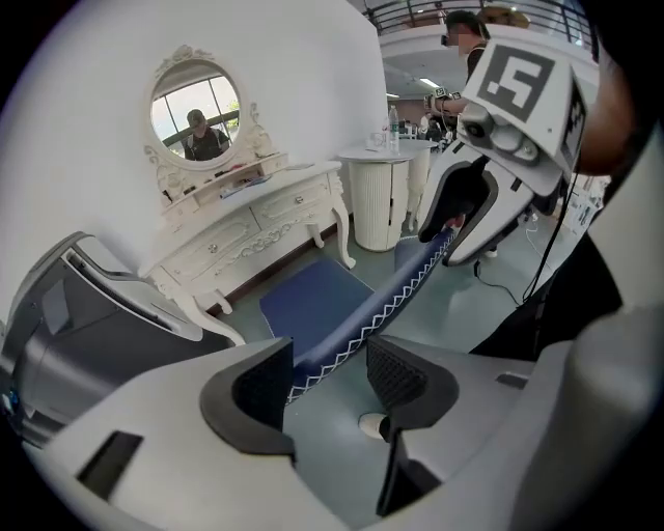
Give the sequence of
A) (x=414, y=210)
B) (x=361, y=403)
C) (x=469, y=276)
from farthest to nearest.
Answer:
(x=414, y=210), (x=469, y=276), (x=361, y=403)

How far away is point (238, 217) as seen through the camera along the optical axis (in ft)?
1.743

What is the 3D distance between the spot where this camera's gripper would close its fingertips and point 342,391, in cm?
81.6

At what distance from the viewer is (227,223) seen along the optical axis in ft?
1.673

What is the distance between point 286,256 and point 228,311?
0.656m

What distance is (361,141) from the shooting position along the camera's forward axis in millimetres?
1194

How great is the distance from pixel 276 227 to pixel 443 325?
108.1 centimetres

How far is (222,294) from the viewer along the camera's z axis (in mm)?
1036

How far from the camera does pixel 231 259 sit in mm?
579

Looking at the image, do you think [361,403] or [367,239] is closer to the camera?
[361,403]

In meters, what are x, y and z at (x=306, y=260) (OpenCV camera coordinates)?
(-0.219, -0.026, 1.358)

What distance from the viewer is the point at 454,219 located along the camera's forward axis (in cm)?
15.9

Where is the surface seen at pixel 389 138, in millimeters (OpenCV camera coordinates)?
(497, -1079, 1085)

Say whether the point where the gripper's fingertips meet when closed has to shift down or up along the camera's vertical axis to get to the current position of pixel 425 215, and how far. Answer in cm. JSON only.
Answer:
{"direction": "up", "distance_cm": 10.6}

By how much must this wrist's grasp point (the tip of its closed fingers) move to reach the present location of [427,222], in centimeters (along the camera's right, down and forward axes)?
(9.4, -9.7, 3.8)

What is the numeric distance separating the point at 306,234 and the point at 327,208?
61.2 cm

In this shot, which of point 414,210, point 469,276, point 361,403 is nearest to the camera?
point 361,403

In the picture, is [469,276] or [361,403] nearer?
[361,403]

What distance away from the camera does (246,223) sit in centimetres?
56.7

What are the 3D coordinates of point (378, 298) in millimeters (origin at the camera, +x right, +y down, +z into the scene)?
(34, 25, 110)

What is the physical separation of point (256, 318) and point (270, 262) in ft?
1.536

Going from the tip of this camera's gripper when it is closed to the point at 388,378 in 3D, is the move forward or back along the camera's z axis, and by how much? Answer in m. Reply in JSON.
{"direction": "back", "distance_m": 0.039}

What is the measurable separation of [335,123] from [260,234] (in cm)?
103.9

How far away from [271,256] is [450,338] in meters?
1.394

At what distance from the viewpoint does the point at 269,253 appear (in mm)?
1218

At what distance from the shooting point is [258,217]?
0.593 m

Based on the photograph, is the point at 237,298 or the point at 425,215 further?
the point at 237,298
